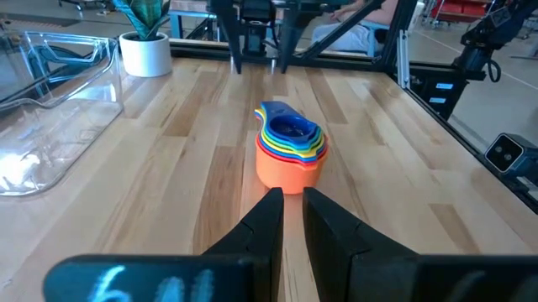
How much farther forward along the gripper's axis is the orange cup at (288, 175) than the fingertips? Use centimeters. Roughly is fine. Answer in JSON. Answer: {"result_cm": 17}
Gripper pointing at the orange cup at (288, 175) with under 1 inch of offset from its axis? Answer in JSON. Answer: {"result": false}
